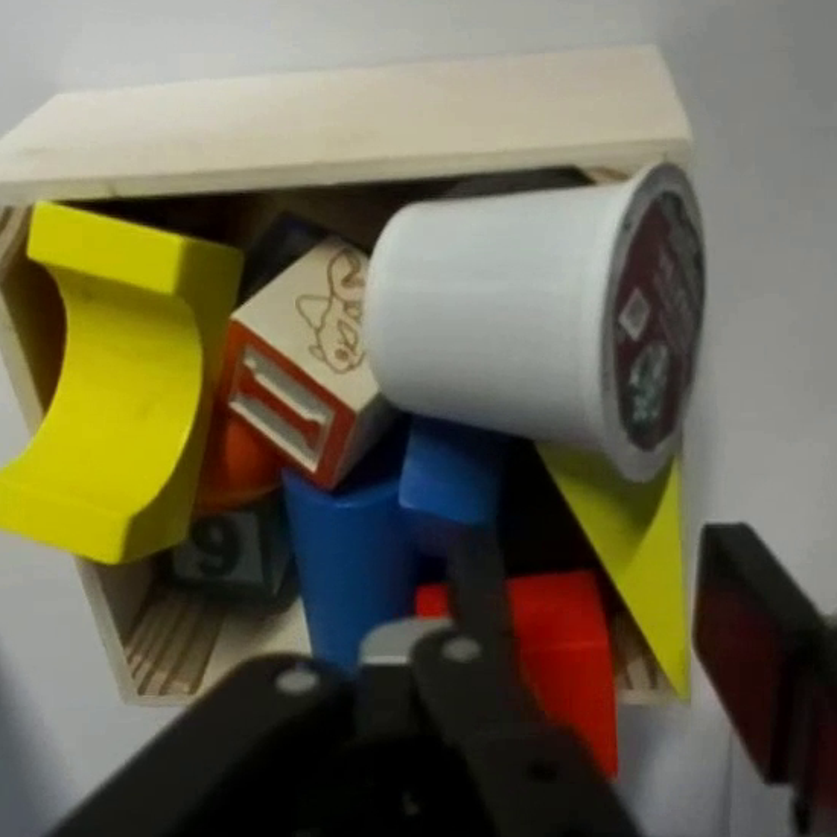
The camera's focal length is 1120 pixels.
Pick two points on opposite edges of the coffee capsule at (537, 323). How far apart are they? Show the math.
Real size ≈ 5.5 cm
Edge pixels: (364, 323), (699, 323)
Size in the image = 699 − 364 = 335 px
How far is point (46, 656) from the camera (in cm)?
34.8
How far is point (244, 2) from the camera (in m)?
0.232
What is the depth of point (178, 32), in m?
0.237
